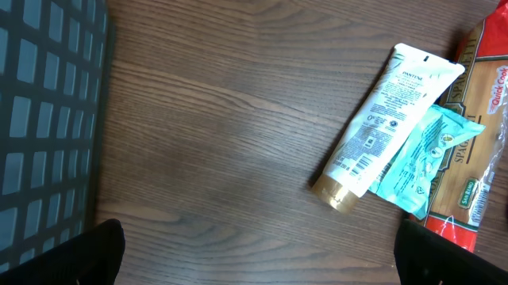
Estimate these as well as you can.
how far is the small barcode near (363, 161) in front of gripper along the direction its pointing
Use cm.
16.4 cm
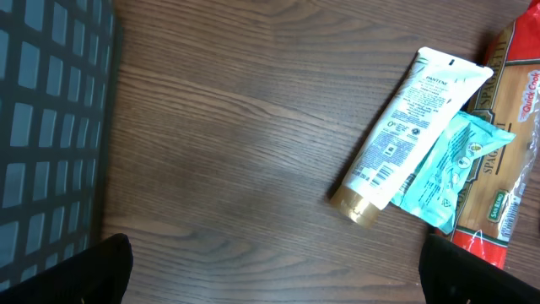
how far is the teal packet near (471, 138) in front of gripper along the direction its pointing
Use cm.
18.6 cm
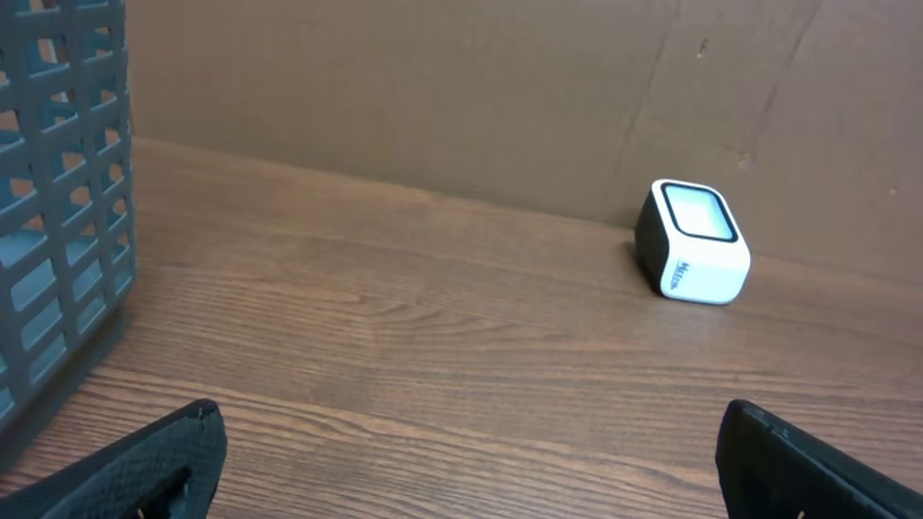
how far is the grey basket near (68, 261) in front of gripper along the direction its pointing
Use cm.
13.8 cm
